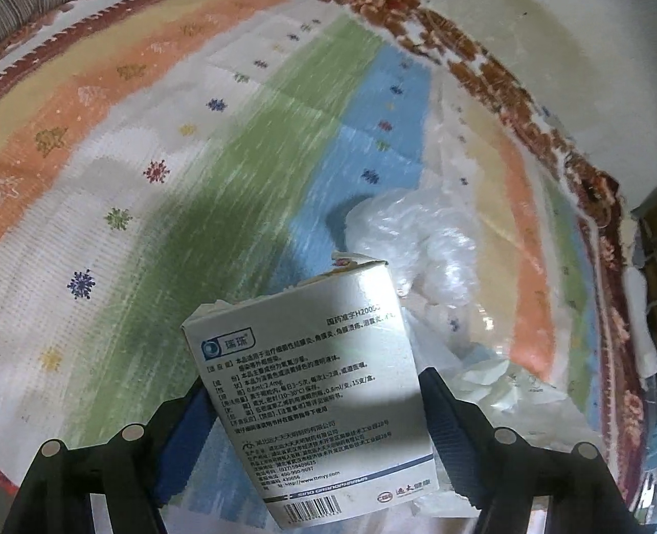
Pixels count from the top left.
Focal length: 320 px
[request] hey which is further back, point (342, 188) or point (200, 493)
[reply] point (342, 188)
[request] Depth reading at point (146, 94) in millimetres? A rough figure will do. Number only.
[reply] 257
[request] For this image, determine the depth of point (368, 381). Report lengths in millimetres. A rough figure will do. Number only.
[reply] 96
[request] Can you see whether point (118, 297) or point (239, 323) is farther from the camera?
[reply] point (118, 297)
